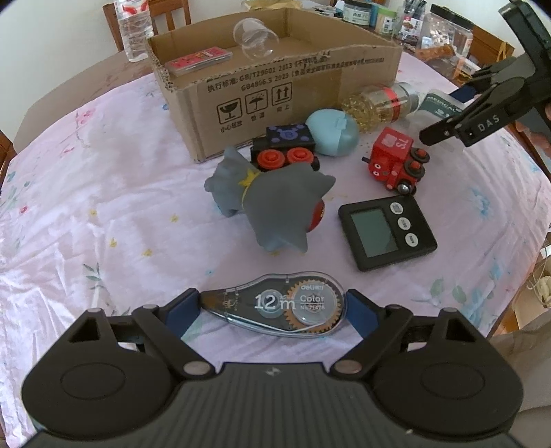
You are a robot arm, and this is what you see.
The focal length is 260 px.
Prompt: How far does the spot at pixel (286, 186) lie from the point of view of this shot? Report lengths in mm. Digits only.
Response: 150

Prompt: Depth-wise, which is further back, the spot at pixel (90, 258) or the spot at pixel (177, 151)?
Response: spot at pixel (177, 151)

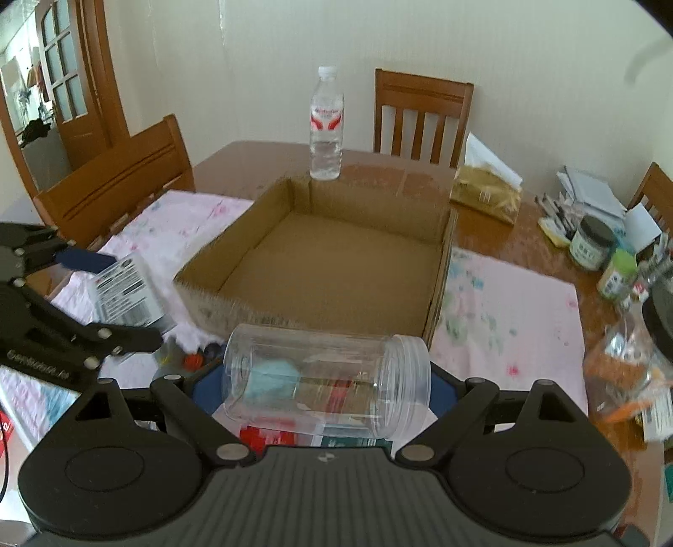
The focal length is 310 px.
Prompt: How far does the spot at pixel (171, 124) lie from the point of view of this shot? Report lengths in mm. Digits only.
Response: 602

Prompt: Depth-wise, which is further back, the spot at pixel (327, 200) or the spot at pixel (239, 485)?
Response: spot at pixel (327, 200)

